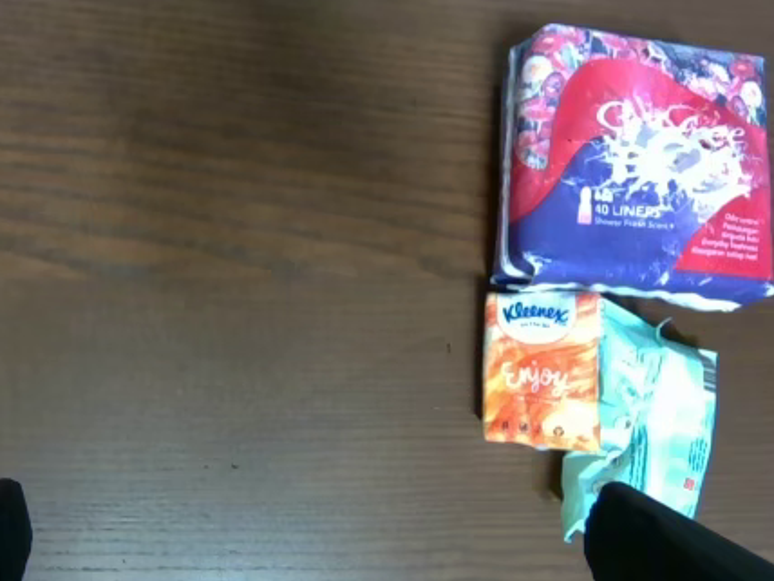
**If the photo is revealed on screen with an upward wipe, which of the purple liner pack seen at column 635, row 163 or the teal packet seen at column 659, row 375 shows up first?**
the teal packet

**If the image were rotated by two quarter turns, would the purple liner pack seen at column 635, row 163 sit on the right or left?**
left

